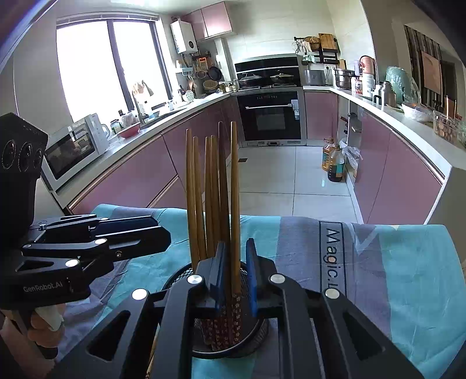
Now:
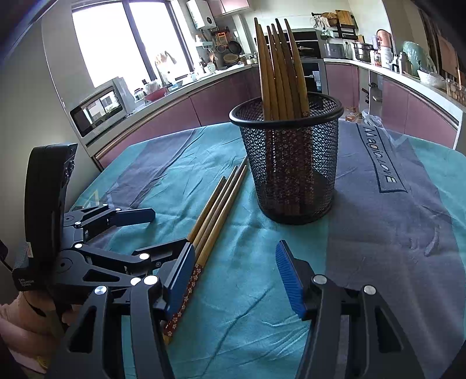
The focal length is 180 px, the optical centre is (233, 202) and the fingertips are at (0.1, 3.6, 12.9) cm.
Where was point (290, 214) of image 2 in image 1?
[217, 348]
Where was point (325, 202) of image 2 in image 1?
[255, 337]
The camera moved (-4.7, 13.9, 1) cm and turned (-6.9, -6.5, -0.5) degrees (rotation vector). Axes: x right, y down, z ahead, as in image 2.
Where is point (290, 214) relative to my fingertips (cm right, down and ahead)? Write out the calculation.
Same point in image 1: (217, 348)
Lens distortion: too large to triangulate
Depth by eye ≈ 15.5 cm
Right of the camera ≈ 5.1 cm
Down from the camera ≈ 1.1 cm
From the fingertips = (right, down, depth) − fingertips = (5.1, 1.1, 15.5) − (0.1, 3.6, 12.9) = (5.0, -2.5, 2.6) cm
Between the fingers? no
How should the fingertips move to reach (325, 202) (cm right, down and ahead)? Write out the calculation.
Same point in image 1: (255, 337)
Lens distortion: too large to triangulate
Depth by eye ≈ 14.8 cm
Right of the camera ≈ 8.3 cm
Down from the camera ≈ 0.1 cm
From the fingertips = (right, down, depth) − fingertips = (8.3, 0.1, 14.8) − (0.1, 3.6, 12.9) = (8.2, -3.5, 1.9) cm
Between the fingers? no
